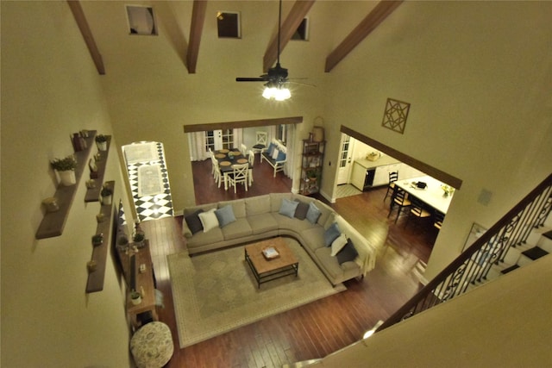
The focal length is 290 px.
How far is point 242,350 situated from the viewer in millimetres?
4453

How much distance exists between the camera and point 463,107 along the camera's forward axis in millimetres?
4613

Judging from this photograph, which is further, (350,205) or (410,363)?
(350,205)

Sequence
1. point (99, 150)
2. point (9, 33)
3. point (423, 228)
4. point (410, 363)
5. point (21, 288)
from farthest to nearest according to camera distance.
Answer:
point (423, 228)
point (99, 150)
point (9, 33)
point (21, 288)
point (410, 363)

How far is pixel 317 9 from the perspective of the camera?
661 cm

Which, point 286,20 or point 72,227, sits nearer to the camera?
point 72,227

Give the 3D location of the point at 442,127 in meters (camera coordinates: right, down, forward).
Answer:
(2.84, -0.97, 5.00)

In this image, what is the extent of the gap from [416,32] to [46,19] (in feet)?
17.6

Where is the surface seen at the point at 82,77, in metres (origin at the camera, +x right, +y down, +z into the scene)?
(-2.75, -1.52, 4.15)

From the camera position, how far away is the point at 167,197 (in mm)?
8469

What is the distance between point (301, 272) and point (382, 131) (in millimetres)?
3445

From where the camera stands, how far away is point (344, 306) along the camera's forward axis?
523 centimetres

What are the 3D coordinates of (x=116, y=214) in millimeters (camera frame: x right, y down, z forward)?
(-2560, 486, 4699)

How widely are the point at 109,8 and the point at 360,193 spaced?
760 centimetres

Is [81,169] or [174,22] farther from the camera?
[174,22]

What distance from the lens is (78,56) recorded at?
4.19 metres

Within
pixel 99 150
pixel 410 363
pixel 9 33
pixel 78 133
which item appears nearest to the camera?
pixel 410 363

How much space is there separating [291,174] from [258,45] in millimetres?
4090

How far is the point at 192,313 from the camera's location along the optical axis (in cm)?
497

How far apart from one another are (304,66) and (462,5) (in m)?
3.50

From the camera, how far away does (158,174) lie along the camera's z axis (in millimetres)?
9883

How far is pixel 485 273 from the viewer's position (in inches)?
147

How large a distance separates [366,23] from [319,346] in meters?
6.01
